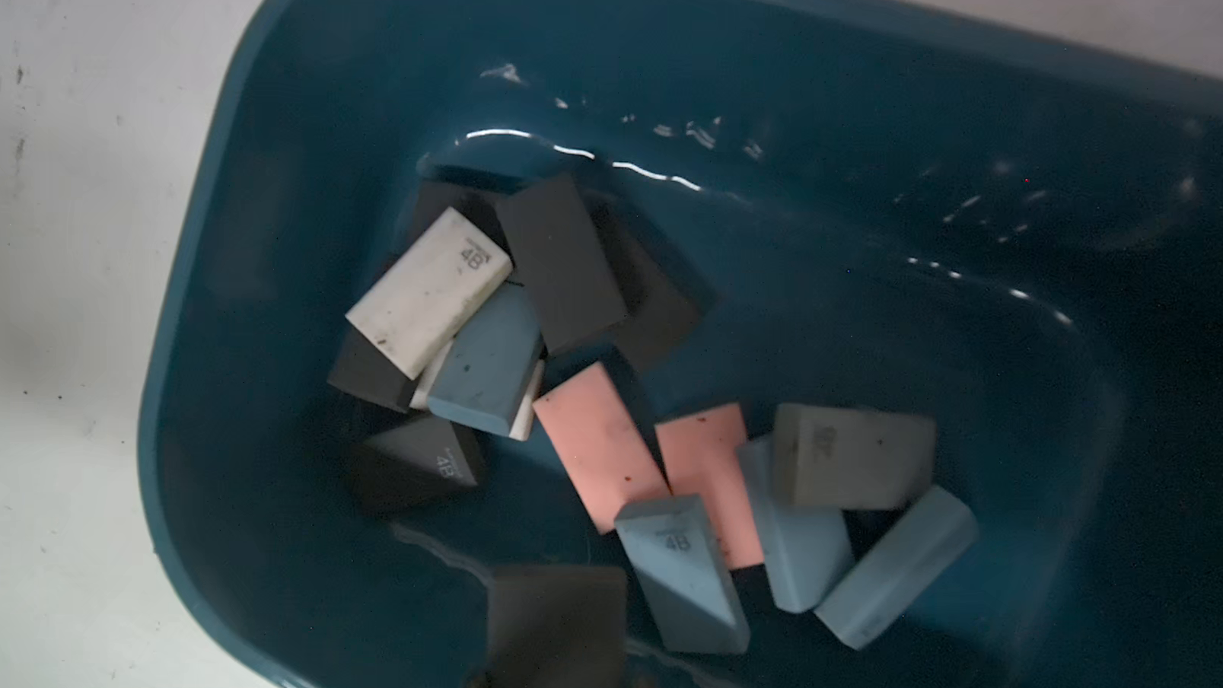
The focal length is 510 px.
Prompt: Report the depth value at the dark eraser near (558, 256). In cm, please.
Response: 14.8

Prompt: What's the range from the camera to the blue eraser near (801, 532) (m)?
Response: 0.140

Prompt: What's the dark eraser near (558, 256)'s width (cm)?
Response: 2.5

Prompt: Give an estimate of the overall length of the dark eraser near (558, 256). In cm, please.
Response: 4.6

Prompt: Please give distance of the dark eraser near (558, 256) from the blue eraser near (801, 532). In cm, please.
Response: 9.8

